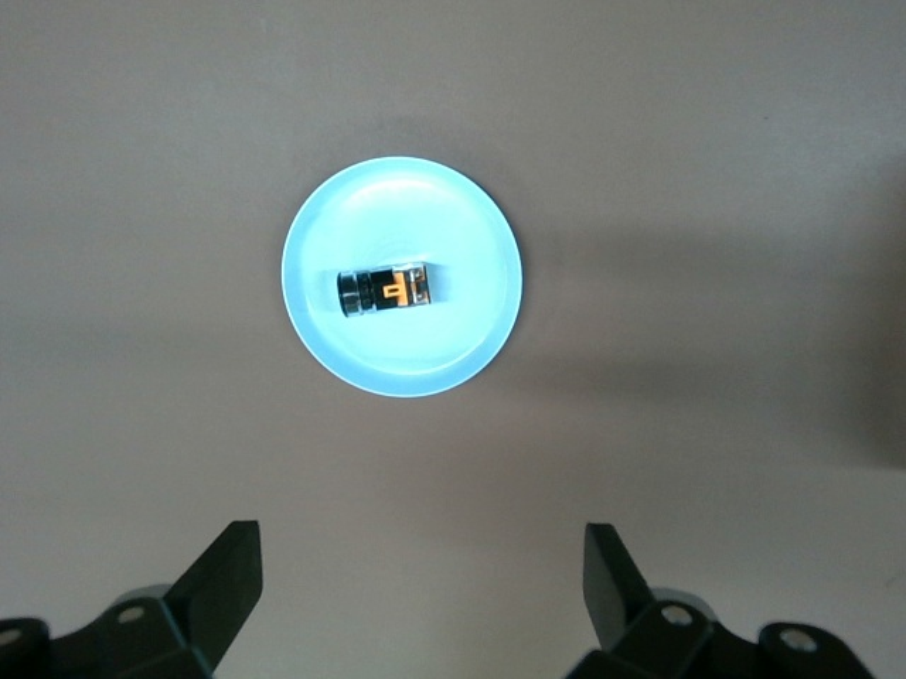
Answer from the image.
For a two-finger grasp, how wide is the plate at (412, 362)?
18.6 cm
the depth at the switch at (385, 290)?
40.3 cm
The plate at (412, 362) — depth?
45.5 cm
